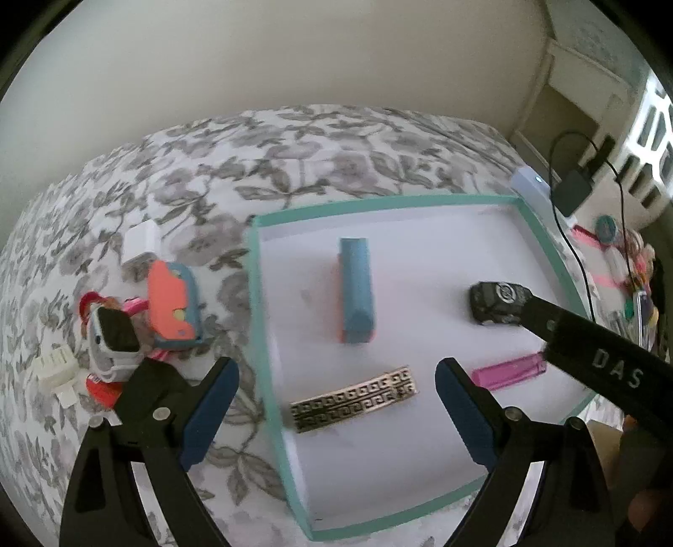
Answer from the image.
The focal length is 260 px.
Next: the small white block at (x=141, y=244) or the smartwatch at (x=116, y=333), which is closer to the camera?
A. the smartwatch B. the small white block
A
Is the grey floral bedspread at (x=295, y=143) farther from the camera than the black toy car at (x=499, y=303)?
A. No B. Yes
B
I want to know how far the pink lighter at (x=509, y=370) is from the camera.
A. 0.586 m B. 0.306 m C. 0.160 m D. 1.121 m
C
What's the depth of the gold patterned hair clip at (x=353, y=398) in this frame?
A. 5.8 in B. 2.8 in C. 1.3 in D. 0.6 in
A
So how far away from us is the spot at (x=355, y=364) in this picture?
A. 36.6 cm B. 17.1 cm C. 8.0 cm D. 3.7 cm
B
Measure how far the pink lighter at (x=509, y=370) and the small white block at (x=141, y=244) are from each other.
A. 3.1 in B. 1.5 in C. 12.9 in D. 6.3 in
C
